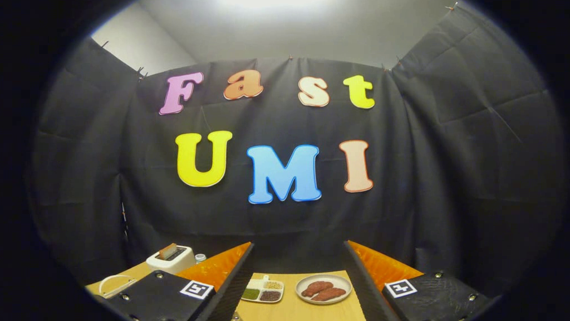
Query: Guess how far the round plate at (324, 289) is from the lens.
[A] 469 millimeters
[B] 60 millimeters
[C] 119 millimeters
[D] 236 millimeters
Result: A
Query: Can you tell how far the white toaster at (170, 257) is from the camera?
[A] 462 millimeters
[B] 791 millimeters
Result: A
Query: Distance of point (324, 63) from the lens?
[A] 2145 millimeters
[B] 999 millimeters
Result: B
